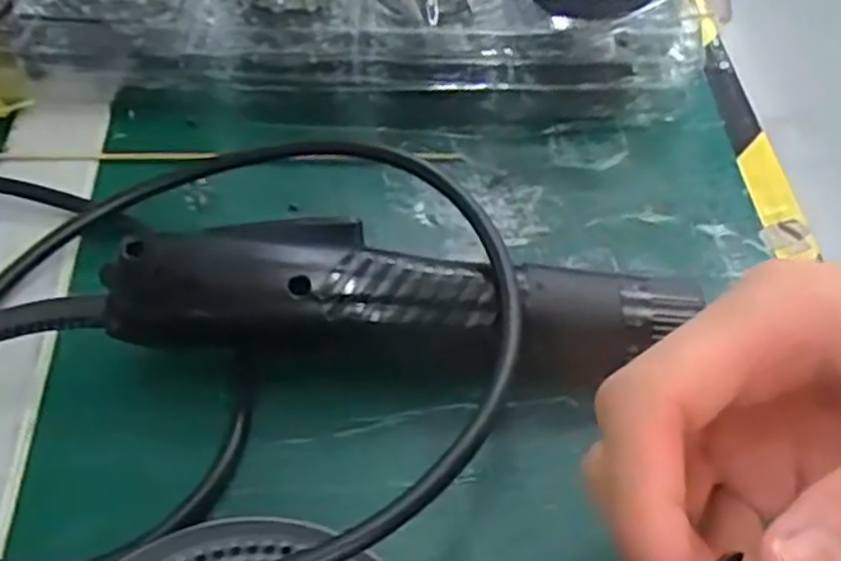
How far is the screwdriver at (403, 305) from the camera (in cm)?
28.1
